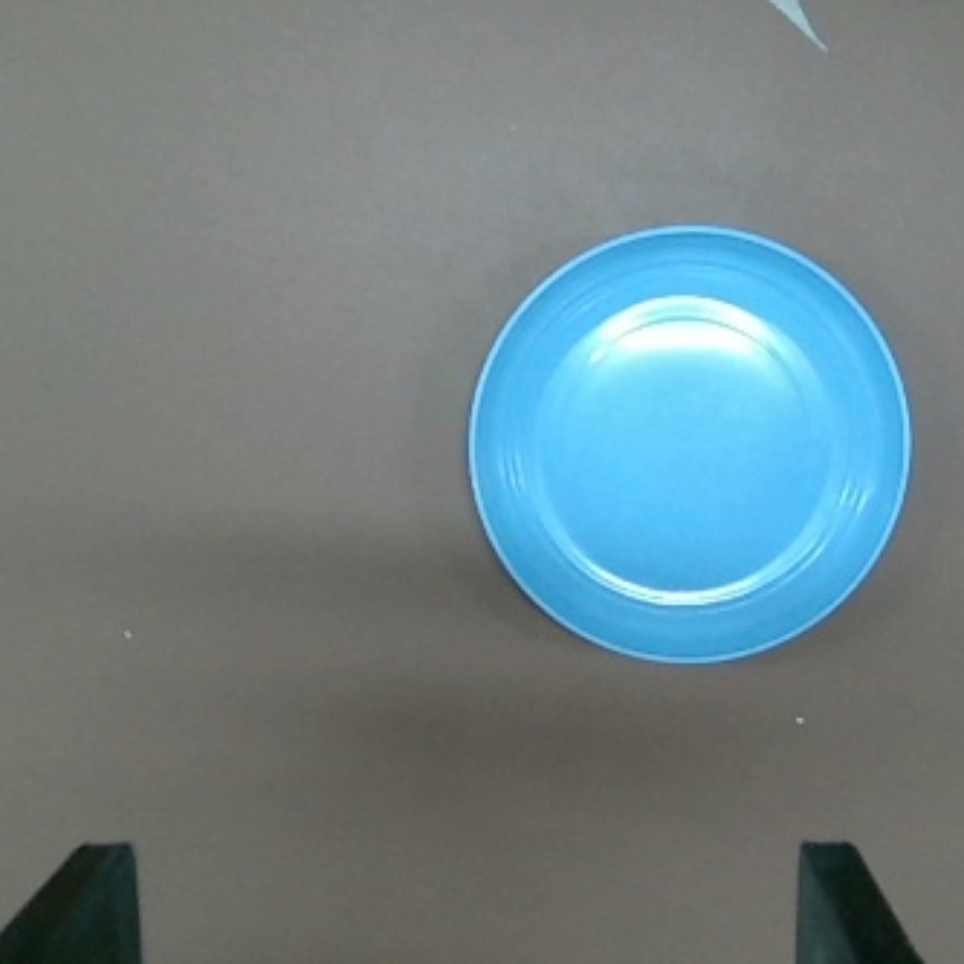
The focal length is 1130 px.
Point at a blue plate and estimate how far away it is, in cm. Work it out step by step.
Pixel: (690, 429)
Edges: (470, 445), (907, 445)
Size in the image = 907 - 470 = 437 px
Actual size ≈ 19.7 cm
Distance from the camera = focal length × actual size / size in the image = 1130 × 19.7 / 437 = 50.9 cm
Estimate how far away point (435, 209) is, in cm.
52.2
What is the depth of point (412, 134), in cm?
51.9
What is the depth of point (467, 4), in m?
0.514
